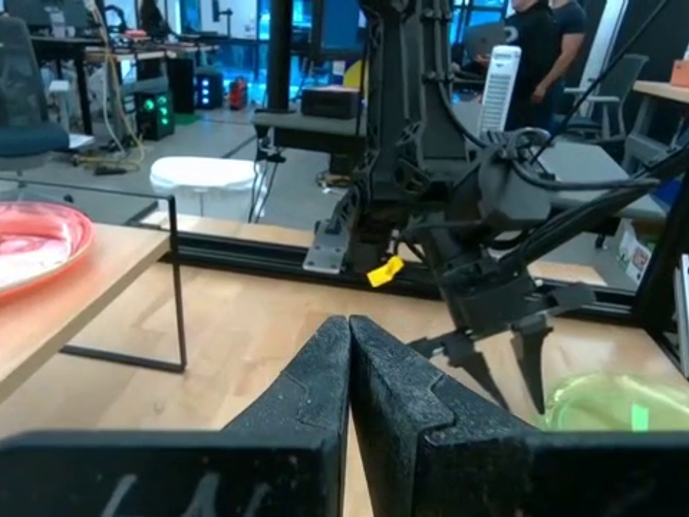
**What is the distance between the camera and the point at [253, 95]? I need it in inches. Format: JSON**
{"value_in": 206.8}

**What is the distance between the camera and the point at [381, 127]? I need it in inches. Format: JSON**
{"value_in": 20.4}

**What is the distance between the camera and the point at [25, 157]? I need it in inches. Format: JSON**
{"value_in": 96.2}

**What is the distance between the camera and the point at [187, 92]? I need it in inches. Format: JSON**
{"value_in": 193.1}

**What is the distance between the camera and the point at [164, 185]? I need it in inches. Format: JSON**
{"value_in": 69.2}

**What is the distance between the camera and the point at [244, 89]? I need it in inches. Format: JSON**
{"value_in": 205.8}

